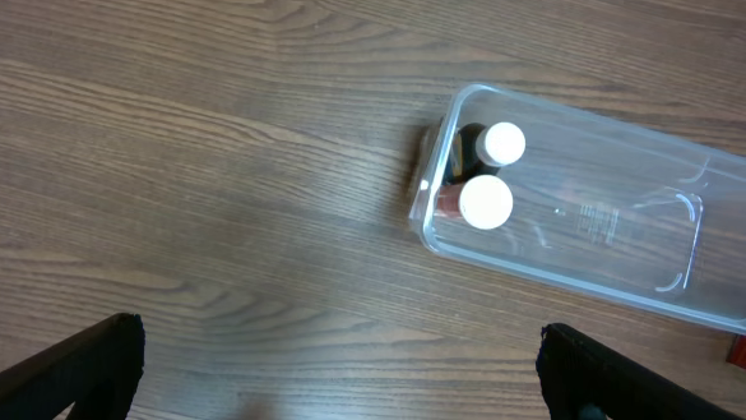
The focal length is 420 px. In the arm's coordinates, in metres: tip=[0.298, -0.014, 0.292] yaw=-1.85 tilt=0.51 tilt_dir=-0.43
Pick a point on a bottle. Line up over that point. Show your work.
Bottle: at (486, 146)
Spot straight below the gripper: (311, 242)
Gap right in the image ≈ 0.119 m
Gap up in the image ≈ 0.076 m
Image right, in the arm's axes = (cos(yaw), sin(yaw)) = (cos(-1.85), sin(-1.85)) = (-0.276, -0.961)
Image up, in the arm's axes = (-sin(yaw), cos(yaw)) = (0.961, -0.276)
Move = gap right × image right + gap up × image up = 0.119 × (-0.276, -0.961) + 0.076 × (0.961, -0.276) = (0.040, -0.135) m
Target = tip + move = (0.298, -0.014) + (0.040, -0.135) = (0.338, -0.149) m
Length of the move = √(0.040² + (-0.135)²) = 0.141 m
Lined up before moving (within 0.02 m)? 0.141 ≥ 0.02, so no
